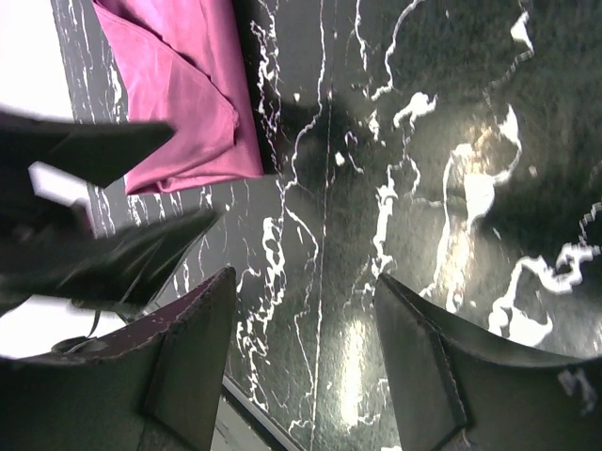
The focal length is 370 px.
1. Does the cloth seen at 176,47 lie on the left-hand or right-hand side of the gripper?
Should be left.
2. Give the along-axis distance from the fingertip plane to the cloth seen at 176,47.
Still 0.232 meters.
